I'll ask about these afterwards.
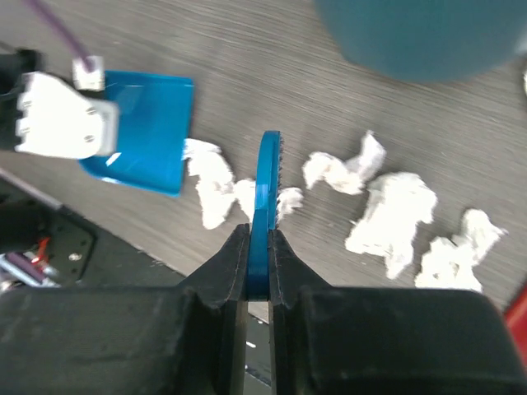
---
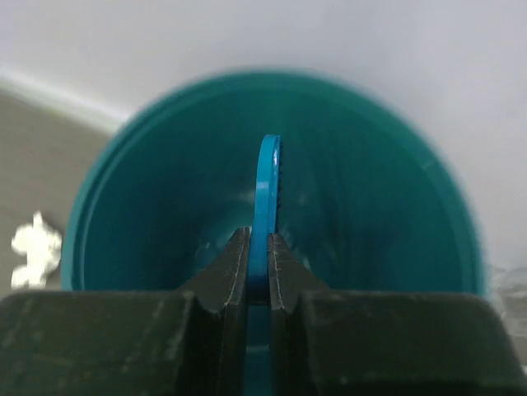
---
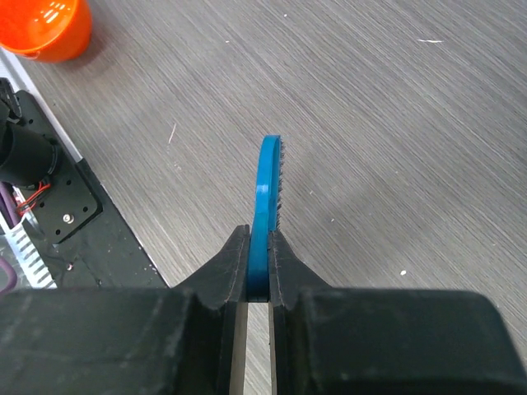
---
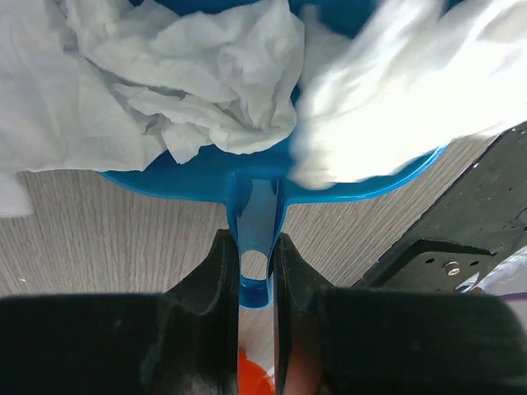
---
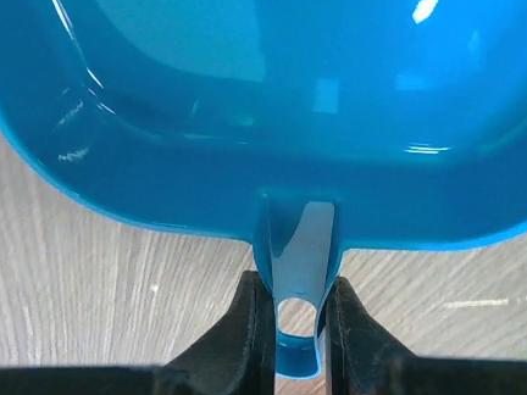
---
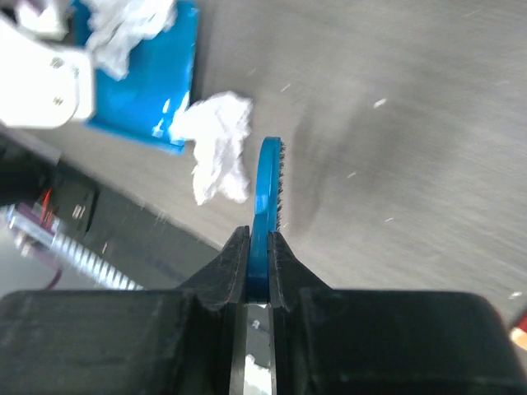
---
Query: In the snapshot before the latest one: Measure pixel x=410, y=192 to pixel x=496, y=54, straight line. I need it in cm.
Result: 3.4 cm
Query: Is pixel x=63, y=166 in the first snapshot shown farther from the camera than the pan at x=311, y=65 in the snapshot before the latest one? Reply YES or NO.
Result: YES
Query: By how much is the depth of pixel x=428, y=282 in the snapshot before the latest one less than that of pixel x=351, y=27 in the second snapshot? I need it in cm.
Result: 7.2 cm
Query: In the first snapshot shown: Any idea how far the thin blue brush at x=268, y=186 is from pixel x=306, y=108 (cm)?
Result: 18.1 cm
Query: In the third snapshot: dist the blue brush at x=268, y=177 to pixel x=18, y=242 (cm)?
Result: 35.1 cm
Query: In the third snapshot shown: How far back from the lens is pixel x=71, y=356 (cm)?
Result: 3.0 cm
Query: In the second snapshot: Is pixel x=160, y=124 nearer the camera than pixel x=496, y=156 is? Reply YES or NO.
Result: YES
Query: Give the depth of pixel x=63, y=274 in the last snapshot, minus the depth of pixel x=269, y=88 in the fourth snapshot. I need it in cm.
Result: 35.3 cm
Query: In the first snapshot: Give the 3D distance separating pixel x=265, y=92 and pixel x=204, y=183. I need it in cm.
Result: 11.5 cm
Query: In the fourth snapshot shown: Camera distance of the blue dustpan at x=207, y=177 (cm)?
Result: 10.9 cm
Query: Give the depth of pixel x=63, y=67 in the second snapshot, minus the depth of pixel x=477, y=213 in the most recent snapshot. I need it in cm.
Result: 17.9 cm
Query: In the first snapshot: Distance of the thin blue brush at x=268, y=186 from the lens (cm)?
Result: 17.1 cm
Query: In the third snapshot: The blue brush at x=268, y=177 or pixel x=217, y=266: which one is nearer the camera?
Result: pixel x=217, y=266
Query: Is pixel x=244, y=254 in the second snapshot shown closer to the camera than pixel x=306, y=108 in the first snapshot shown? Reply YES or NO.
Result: YES
